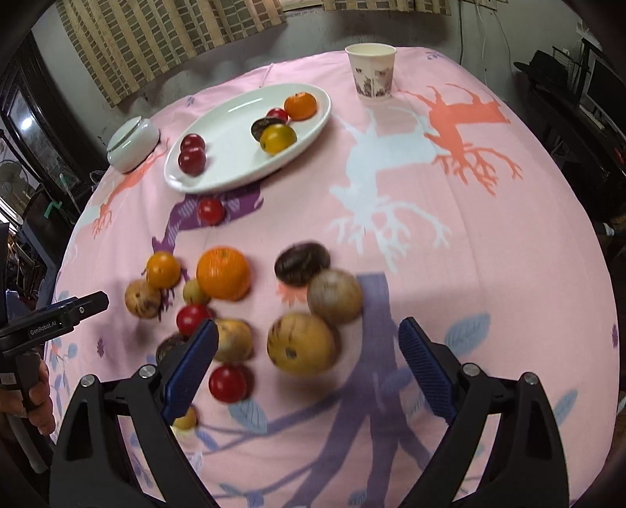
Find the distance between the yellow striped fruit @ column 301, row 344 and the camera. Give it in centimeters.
14.2 centimeters
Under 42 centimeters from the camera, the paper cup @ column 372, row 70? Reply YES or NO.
YES
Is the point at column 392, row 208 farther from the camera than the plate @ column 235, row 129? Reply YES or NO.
NO
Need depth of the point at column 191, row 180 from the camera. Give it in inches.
11.5 inches
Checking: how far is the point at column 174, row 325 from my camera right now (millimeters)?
207 millimeters
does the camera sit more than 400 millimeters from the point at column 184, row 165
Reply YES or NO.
NO
